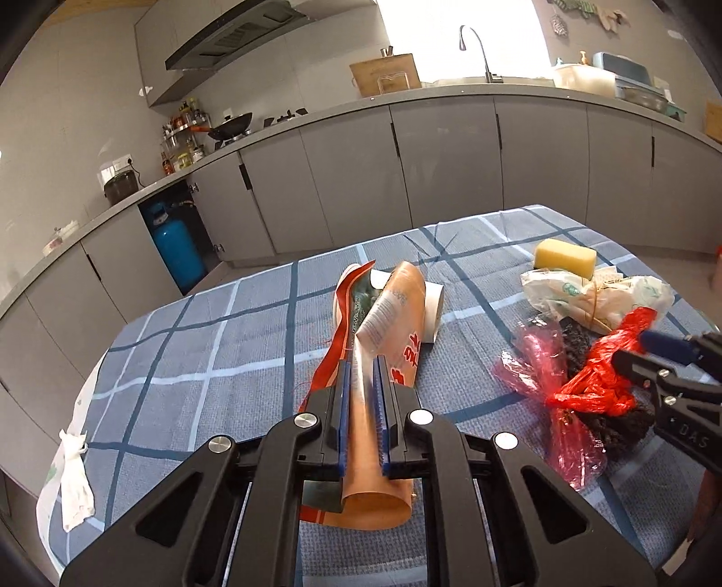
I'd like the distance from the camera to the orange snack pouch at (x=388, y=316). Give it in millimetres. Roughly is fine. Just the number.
159
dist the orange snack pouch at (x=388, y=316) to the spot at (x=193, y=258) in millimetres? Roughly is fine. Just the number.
1823
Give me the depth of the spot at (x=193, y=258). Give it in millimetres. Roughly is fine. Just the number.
1593
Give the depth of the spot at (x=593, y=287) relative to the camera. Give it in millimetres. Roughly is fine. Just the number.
183
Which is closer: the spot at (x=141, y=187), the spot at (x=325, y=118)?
spot at (x=325, y=118)
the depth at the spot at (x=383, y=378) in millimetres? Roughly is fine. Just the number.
101
